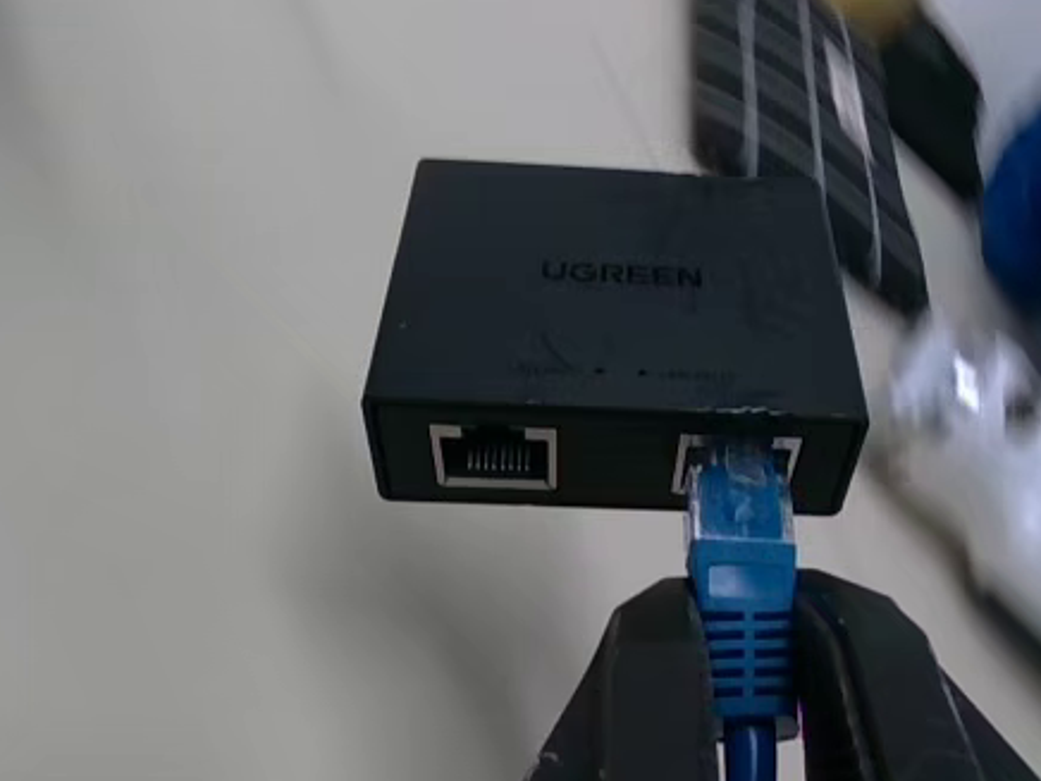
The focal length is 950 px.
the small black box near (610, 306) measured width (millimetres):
56
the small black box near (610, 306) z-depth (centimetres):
11.4
